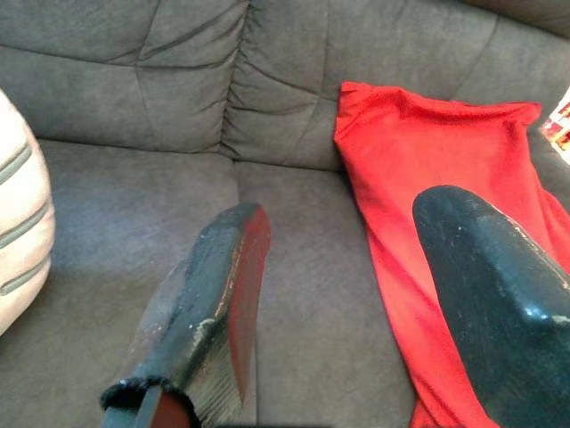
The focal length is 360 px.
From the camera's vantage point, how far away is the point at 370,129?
587 mm

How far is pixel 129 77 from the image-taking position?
0.500 meters

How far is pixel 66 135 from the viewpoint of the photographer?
1.656 ft

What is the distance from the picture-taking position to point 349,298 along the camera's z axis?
1.582 feet

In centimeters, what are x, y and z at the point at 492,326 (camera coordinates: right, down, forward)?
(3.7, 2.1, 6.3)

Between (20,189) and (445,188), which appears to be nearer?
(445,188)

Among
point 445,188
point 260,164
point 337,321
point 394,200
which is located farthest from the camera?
point 260,164

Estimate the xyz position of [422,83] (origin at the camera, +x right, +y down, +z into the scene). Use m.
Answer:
(0.236, -0.214, 0.613)

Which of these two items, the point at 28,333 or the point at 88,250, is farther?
the point at 88,250

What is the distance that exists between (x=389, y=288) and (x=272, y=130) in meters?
0.315

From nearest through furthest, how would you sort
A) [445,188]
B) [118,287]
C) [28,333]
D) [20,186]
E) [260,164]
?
1. [445,188]
2. [20,186]
3. [28,333]
4. [118,287]
5. [260,164]

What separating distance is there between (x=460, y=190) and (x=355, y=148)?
509 mm

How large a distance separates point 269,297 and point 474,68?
53.4 cm

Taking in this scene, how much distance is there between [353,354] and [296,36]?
1.494ft

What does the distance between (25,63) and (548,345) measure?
574mm

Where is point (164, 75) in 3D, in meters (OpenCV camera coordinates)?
(-0.175, -0.191, 0.516)

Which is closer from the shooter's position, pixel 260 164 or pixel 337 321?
pixel 337 321

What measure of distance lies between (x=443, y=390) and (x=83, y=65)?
0.603m

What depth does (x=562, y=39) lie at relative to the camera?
664 millimetres

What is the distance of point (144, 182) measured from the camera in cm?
50.5

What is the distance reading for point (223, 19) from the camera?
50.6 cm

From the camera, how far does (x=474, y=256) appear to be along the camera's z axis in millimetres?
68

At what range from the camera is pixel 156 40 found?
488mm
